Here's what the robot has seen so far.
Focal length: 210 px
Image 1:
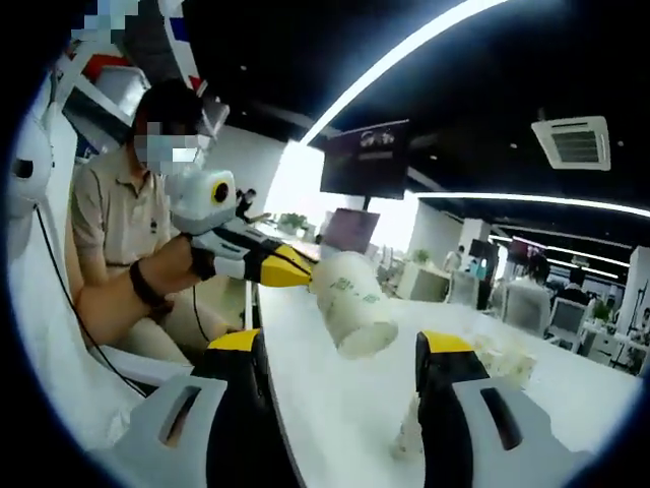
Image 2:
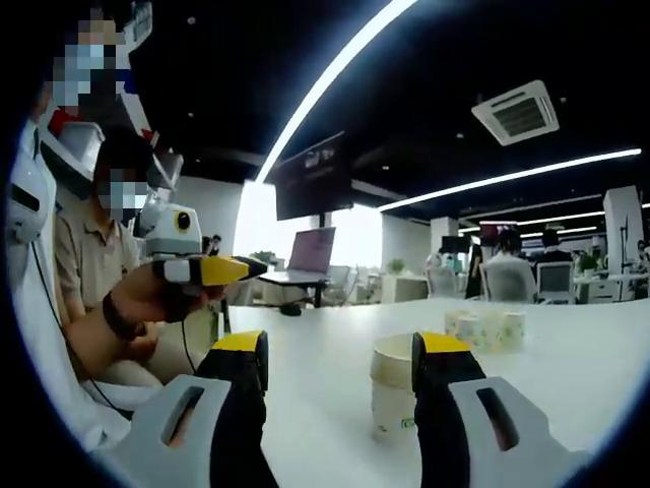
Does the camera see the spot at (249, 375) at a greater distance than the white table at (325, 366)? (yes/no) no
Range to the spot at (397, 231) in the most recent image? roughly 603 centimetres
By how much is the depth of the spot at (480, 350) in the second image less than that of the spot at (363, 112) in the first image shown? 266 centimetres
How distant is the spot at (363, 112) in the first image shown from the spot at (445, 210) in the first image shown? roughly 400 centimetres
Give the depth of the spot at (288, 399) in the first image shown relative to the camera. roughly 22 centimetres
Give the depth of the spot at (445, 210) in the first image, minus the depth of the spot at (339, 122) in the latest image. 288 centimetres
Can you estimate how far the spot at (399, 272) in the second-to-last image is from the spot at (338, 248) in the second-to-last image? roughly 390 centimetres
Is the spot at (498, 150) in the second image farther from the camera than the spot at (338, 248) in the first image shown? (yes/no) yes
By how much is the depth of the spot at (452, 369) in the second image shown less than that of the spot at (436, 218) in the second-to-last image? 559 centimetres
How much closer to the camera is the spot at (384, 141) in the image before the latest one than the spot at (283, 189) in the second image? 36 centimetres
